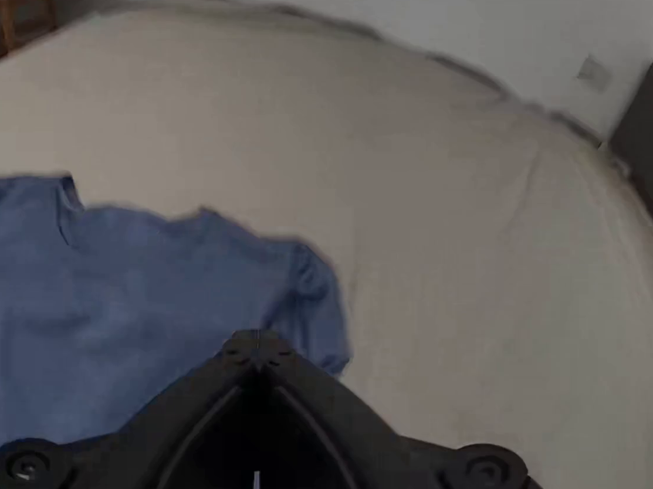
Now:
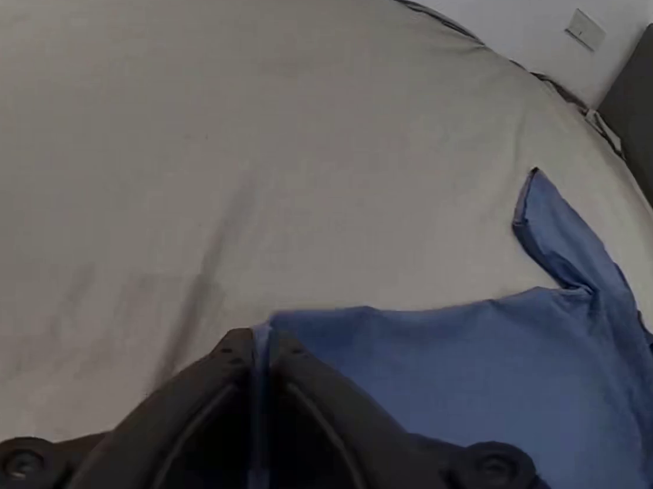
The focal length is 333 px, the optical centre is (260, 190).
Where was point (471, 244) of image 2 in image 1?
[492, 250]
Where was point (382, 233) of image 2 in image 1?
[438, 242]
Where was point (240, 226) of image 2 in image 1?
[363, 236]
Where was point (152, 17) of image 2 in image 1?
[262, 86]
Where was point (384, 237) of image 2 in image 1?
[440, 244]
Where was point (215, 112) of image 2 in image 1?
[332, 167]
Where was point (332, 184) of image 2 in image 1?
[408, 213]
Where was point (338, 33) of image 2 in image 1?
[395, 98]
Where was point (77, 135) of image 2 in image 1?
[250, 179]
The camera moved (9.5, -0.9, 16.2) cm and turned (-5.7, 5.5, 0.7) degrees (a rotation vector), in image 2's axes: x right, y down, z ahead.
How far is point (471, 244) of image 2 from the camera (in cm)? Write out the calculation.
Match in image 1: (492, 250)
Lens distortion: too large to triangulate
Estimated depth ≈ 25.2 cm
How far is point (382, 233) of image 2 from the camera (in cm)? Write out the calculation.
Match in image 1: (438, 242)
Lens distortion: too large to triangulate
Estimated depth ≈ 24.0 cm
